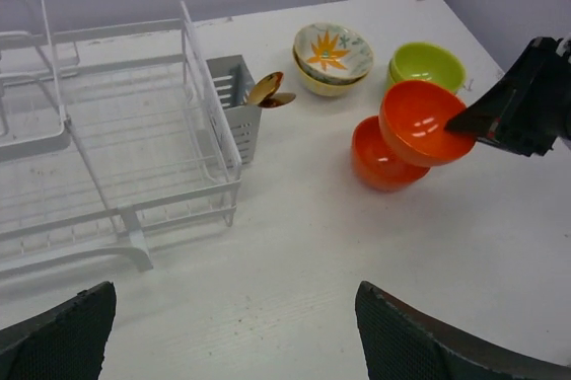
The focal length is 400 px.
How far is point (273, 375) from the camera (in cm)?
43.6
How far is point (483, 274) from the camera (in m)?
0.522
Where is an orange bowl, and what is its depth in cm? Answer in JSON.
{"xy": [416, 111], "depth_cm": 47.3}
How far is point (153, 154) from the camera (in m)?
0.544
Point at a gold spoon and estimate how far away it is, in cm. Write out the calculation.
Position in the image: (268, 85)
Opposite edges: (249, 103), (281, 72)
Apparent size = sqrt((281 - 249)**2 + (103 - 72)**2) = 45 px
Physical size ~ 4.4 cm
Depth = focal length * physical size / apparent size = 400 * 4.4 / 45 = 39.1 cm
